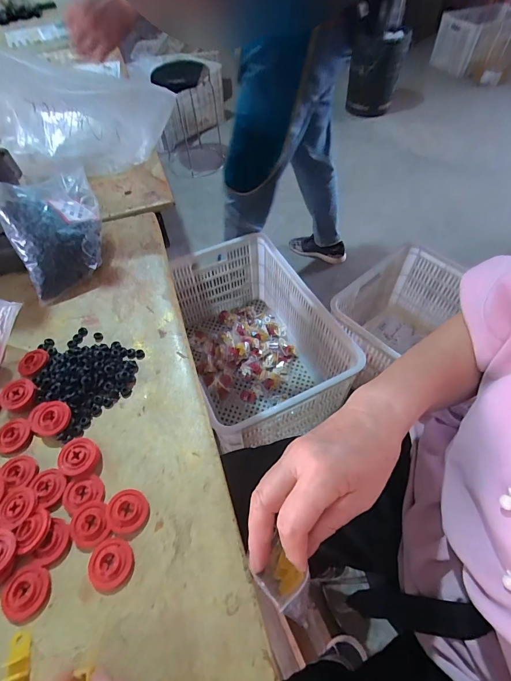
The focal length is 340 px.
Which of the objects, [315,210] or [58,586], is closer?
[58,586]

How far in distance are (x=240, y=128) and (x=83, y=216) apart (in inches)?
24.60

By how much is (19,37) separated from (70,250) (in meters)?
1.18

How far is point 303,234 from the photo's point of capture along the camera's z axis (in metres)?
1.74

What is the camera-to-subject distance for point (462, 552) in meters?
0.28

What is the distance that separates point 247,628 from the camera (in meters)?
0.24

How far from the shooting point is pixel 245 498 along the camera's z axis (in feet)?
1.34

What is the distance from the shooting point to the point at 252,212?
1109mm

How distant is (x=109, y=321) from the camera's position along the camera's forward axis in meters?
0.40

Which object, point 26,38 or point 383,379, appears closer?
point 383,379

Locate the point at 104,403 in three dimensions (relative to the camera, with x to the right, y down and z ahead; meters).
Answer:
(-0.152, 0.064, 0.339)

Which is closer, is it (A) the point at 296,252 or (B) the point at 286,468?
(B) the point at 286,468

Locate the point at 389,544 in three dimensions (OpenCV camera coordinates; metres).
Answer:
(0.162, 0.248, 0.409)

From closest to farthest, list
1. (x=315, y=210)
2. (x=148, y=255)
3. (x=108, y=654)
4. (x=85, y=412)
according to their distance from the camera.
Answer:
(x=108, y=654)
(x=85, y=412)
(x=148, y=255)
(x=315, y=210)

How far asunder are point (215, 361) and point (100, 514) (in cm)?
93.4

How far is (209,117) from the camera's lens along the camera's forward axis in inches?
79.81

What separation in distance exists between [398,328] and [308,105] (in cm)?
80.9

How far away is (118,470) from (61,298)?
0.789 ft

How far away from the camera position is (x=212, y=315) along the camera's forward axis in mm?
1334

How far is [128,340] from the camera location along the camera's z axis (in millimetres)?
386

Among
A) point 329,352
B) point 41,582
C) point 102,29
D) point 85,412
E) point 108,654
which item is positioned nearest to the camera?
point 108,654

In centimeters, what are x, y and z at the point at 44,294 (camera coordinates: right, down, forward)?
(-26.0, -5.6, 41.4)

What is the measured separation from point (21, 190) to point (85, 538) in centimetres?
39.5
